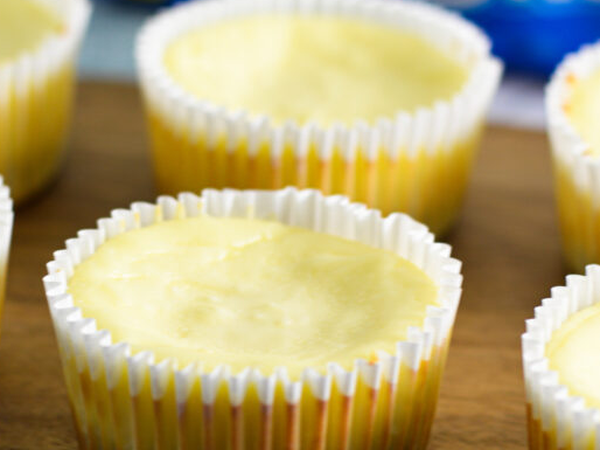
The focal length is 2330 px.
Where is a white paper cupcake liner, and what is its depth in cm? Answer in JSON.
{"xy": [252, 412], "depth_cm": 37.6}
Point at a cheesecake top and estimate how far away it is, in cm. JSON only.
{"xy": [251, 295], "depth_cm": 40.4}
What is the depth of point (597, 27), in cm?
55.4
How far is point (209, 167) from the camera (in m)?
0.466
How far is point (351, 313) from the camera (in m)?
0.396
